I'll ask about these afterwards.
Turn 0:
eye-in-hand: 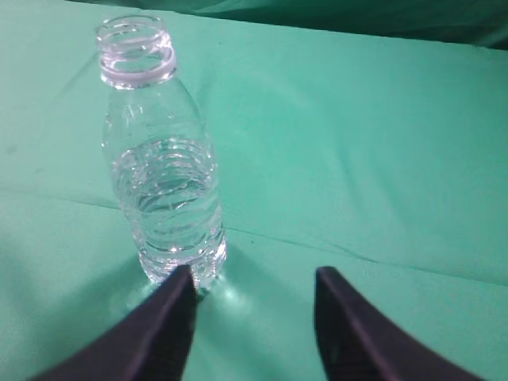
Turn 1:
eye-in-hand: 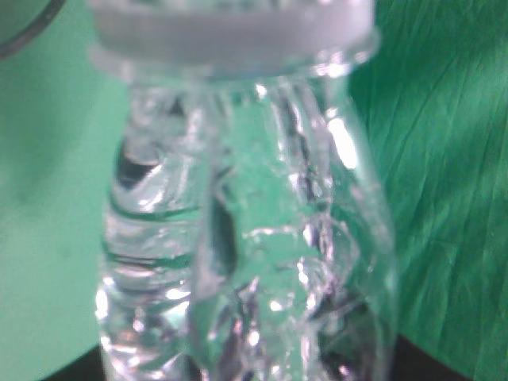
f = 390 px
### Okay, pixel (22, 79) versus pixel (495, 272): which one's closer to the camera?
pixel (22, 79)

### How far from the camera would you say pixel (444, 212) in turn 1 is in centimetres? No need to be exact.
37 centimetres

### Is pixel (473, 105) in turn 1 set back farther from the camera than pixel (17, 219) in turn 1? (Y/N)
Y

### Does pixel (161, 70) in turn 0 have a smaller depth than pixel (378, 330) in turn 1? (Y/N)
N

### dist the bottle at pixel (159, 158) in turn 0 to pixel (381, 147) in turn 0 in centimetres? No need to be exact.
25 centimetres

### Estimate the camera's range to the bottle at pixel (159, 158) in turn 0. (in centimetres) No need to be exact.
18 centimetres

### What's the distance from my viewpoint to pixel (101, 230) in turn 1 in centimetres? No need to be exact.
20 centimetres

